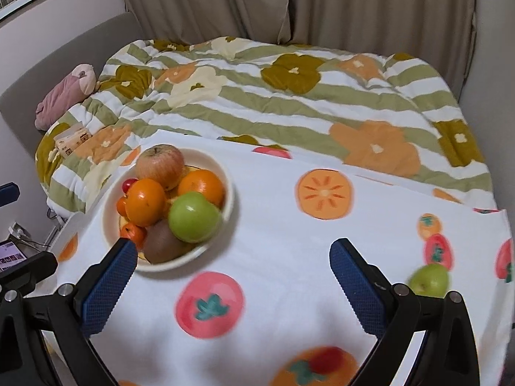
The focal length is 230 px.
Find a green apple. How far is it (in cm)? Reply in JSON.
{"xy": [193, 219], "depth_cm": 22.4}
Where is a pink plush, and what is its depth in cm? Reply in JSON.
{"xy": [77, 86], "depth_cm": 82.6}
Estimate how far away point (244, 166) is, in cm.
35.2
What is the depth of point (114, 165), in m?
0.71
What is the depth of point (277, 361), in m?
0.17
